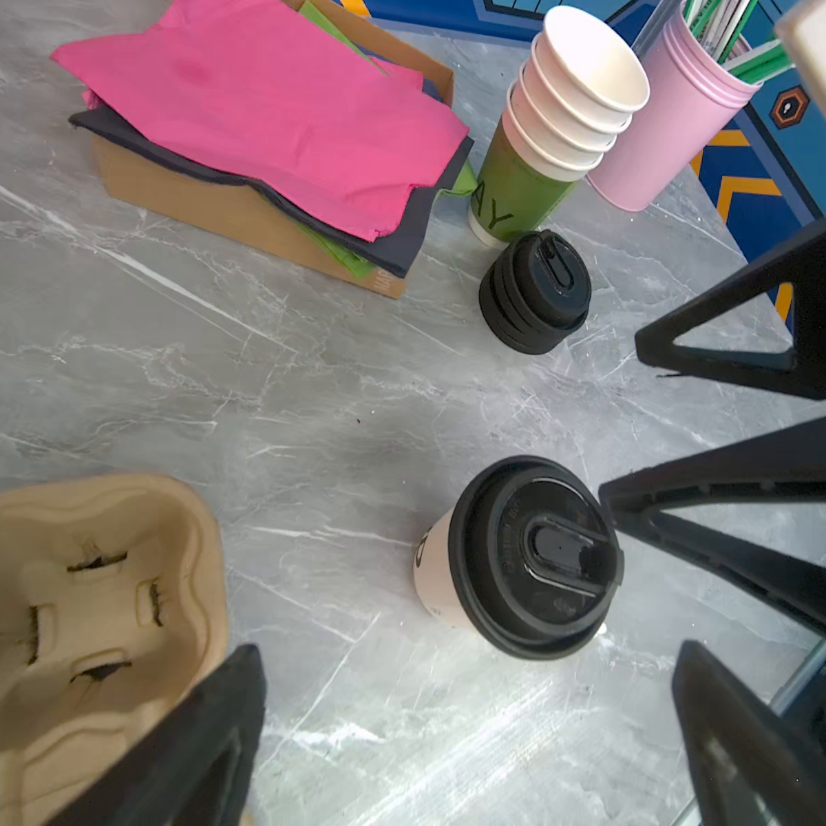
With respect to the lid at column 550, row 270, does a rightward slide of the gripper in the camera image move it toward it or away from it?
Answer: toward it
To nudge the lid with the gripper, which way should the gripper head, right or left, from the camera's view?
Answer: right
